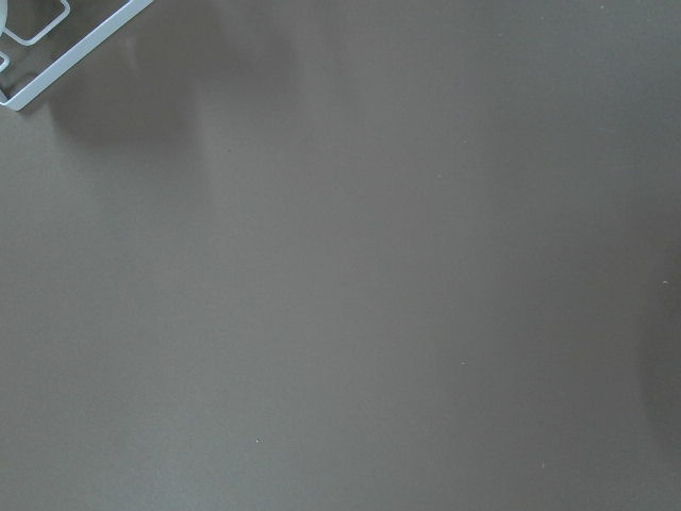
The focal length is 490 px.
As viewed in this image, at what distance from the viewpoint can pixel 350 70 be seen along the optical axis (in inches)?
14.30

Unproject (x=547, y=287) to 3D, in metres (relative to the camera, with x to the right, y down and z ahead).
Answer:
(0.147, 0.021, 0.353)

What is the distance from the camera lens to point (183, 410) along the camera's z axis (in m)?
0.370

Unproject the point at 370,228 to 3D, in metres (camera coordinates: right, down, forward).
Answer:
(0.022, -0.022, 0.362)

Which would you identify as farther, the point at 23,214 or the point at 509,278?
the point at 23,214

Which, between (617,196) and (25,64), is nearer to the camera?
(617,196)

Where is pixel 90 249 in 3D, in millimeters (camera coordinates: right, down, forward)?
(-190, -7, 376)

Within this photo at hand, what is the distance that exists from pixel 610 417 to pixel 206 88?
1.239 ft

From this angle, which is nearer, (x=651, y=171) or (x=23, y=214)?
(x=651, y=171)

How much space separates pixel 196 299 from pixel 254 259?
5.4cm

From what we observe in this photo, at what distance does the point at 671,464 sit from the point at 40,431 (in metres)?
0.465

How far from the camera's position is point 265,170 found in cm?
36.7

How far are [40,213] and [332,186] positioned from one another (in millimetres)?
225

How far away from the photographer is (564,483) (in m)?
0.352

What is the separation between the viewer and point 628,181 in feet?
1.147

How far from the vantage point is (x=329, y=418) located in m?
0.363

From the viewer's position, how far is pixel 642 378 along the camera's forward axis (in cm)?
34.8

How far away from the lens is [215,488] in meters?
0.368

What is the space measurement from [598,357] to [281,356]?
22.7cm

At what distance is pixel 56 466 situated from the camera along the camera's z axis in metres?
0.377

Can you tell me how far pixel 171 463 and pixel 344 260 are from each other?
0.200 meters
